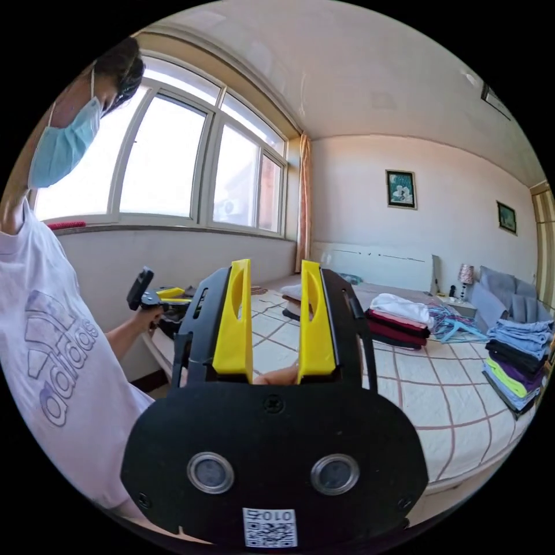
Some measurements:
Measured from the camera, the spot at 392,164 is 1808 millimeters away.
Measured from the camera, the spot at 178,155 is 1023 millimeters away.
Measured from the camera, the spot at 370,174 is 2052 millimeters away.
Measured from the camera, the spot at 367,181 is 2103 millimeters away.
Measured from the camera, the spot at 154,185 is 950 millimeters away.
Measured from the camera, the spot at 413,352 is 574 millimeters away.
